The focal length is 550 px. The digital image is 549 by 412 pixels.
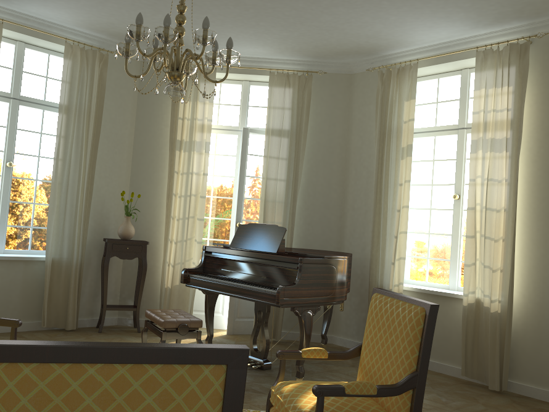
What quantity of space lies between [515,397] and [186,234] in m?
4.07

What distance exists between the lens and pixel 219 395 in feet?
4.42

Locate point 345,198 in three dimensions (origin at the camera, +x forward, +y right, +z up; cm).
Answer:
(706, 91, 10)

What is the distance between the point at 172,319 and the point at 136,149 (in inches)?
127

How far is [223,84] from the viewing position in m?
7.52

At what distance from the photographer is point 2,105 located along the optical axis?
251 inches

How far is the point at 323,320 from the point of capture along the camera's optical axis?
6.54m

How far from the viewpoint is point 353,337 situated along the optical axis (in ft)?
22.2

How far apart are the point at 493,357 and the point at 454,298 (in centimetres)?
75

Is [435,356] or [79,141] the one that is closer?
[435,356]

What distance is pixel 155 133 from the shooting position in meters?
7.19

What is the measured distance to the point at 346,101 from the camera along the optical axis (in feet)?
23.4

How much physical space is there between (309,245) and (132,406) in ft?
19.1

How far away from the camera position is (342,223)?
7060 millimetres

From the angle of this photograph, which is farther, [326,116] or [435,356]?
[326,116]

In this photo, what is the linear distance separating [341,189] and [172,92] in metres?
4.10

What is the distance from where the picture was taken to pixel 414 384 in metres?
2.59

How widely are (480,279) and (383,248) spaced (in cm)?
118

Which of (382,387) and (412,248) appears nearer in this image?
(382,387)

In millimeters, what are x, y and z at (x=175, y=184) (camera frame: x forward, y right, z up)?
(6979, -1267, 273)

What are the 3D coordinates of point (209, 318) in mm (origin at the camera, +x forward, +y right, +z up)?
(5913, -703, -1216)

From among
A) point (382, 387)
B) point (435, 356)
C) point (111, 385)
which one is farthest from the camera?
point (435, 356)

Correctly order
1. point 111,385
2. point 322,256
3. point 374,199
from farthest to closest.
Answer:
point 374,199 → point 322,256 → point 111,385
